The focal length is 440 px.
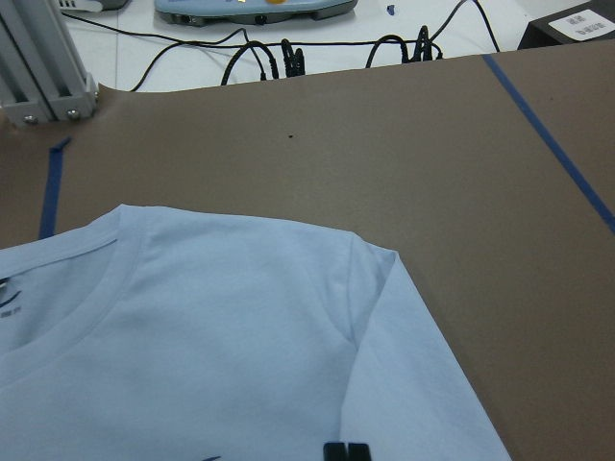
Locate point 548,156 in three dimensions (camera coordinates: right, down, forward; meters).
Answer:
(0.198, -0.060, 0.367)

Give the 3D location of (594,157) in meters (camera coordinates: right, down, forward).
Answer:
(0.237, -0.060, 0.368)

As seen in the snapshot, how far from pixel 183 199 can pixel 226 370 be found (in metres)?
0.13

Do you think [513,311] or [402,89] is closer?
[513,311]

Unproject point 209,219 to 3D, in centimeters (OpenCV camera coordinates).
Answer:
(-7.1, -0.7, 31.8)

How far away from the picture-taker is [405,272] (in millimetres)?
297

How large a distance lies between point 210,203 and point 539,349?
0.782 ft

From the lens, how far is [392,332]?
0.892 feet

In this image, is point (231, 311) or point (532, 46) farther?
point (532, 46)

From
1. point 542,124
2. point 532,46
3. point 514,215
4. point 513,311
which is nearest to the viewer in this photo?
point 513,311

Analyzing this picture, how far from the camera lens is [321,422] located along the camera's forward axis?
0.790 ft

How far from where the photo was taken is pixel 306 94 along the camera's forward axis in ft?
1.32

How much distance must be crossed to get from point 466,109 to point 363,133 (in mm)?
101

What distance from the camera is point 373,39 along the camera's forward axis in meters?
0.65

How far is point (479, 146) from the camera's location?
0.37m

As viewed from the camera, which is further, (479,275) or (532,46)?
(532,46)

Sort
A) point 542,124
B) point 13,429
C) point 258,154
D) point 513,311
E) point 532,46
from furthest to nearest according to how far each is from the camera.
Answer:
point 532,46 > point 542,124 > point 258,154 > point 513,311 > point 13,429

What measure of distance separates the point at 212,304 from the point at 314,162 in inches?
5.57

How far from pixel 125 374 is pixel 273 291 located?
9.8cm

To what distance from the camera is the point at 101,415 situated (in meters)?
0.24

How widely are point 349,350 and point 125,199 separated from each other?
0.639 feet

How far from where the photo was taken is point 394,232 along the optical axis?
317 mm

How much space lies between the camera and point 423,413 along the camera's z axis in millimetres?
244
